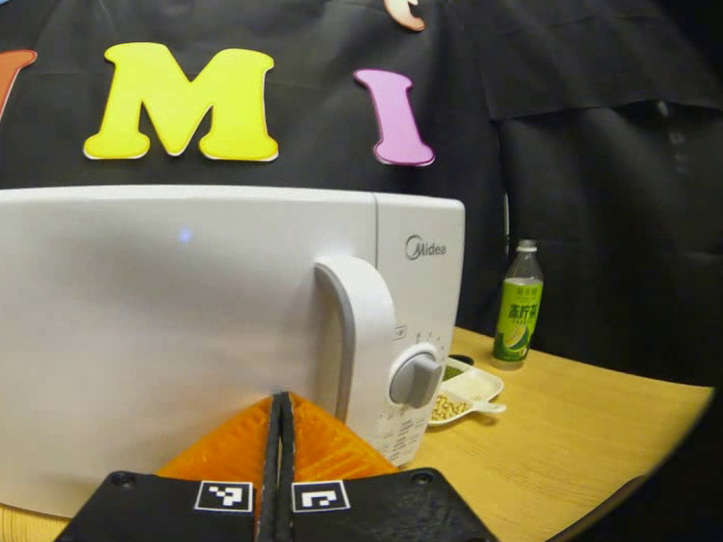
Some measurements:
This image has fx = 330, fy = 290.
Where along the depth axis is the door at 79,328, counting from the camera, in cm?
about 8.6 cm
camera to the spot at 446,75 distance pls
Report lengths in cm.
about 78.1 cm
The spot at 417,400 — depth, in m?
about 0.184 m
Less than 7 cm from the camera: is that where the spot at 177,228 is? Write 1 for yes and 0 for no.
0
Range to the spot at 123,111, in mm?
about 352 mm
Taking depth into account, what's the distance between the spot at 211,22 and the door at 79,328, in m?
about 0.688 m
